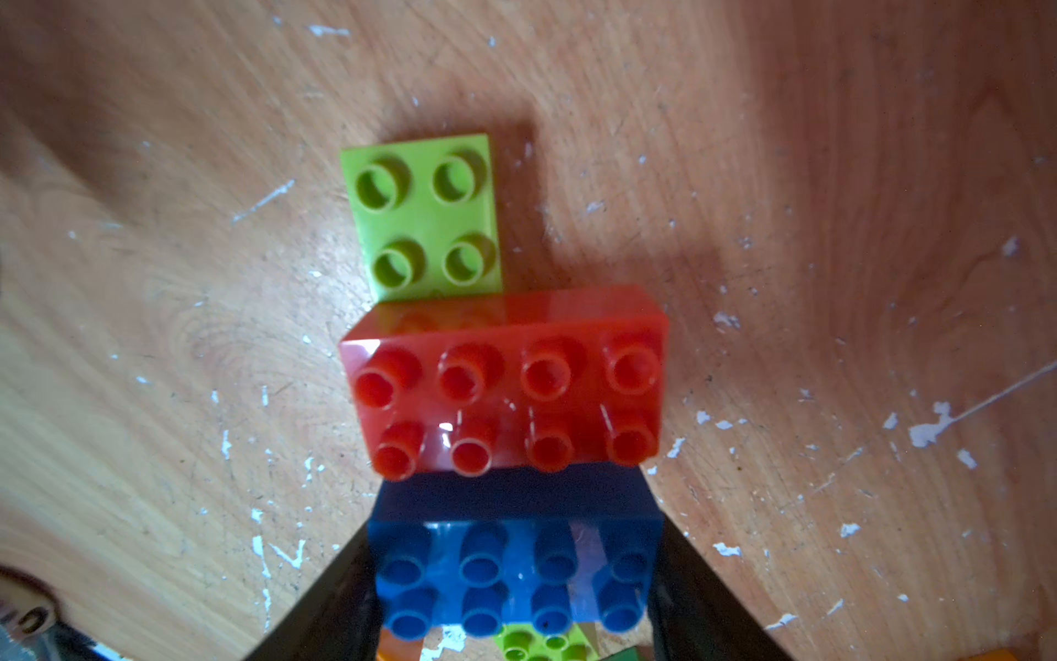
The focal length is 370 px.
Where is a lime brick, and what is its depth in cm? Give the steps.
Location: (420, 187)
Endpoints: (356, 228), (495, 212)
Apparent size = sqrt((495 - 356)**2 + (228 - 212)**2) = 140 px
Physical size ~ 3.1 cm
Distance from the camera = focal length * physical size / apparent size = 370 * 3.1 / 140 = 8.2 cm
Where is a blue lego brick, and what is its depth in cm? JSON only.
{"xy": [559, 549], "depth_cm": 7.8}
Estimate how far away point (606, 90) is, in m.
0.09
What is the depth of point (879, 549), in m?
0.14
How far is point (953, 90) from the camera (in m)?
0.09
